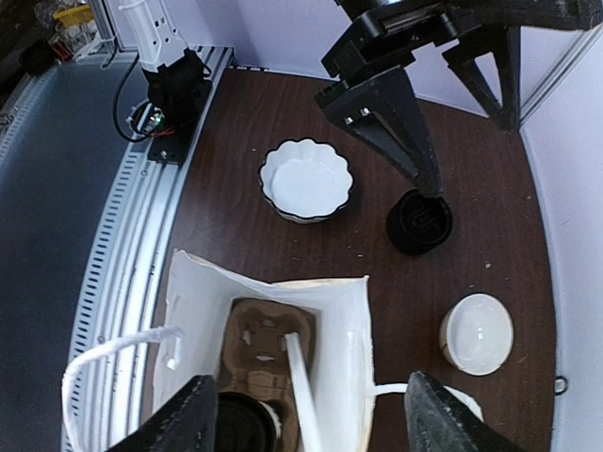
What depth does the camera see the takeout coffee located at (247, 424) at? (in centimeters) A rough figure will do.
That's 25 cm.
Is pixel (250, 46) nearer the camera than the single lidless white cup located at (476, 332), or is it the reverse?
The single lidless white cup located at (476, 332) is in front.
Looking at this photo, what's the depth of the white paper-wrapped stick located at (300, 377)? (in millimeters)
Looks like 359 mm.
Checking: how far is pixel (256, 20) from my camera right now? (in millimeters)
553 mm from the camera.
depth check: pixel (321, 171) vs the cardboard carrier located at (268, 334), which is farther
Pixel (321, 171), by depth.
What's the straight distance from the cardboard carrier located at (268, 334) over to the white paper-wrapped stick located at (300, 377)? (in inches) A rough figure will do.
Estimated: 3 in.
